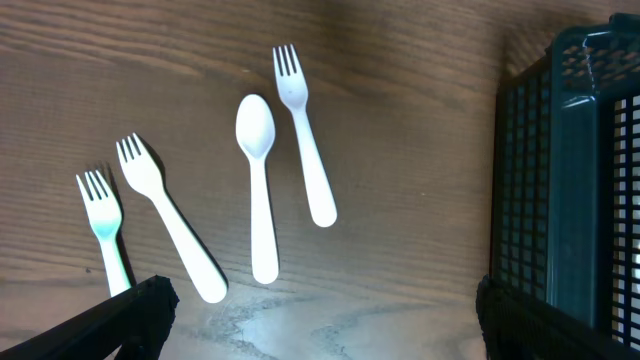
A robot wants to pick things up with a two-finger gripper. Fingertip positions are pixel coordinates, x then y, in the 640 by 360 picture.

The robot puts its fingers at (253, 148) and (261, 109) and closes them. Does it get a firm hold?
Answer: No

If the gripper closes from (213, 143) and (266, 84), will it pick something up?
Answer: No

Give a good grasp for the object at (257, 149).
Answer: [[222, 132], [289, 124]]

